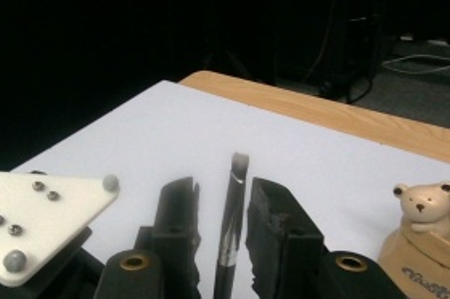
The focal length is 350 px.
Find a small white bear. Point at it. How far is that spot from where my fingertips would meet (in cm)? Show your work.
Where the fingertips would meet: at (215, 213), depth ~ 11.2 cm
Small white bear: at (425, 198), depth ~ 22.5 cm
Ahead = object depth - fingertip depth = 22.5 - 11.2 = 11.3 cm
Right of the fingertips ~ 14.5 cm
Down from the fingertips ~ -0.3 cm
Straight-line distance = sqrt(ahead**2 + right**2 + down**2) = sqrt(11.3**2 + 14.5**2 + (-0.3)**2) = 18.4 cm
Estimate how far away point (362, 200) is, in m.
0.363
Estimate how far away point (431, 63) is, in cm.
173.0
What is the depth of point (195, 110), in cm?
55.7
